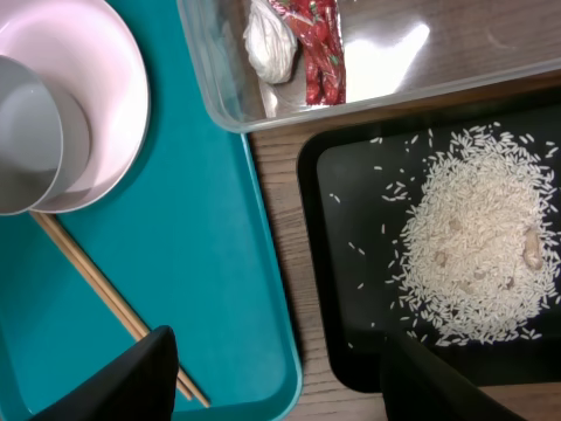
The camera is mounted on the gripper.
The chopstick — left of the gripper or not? yep
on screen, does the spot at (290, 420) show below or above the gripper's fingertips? below
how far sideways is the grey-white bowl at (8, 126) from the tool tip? left by 24 cm
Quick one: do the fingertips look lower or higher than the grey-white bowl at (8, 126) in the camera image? lower
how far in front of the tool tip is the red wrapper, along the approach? 21 cm
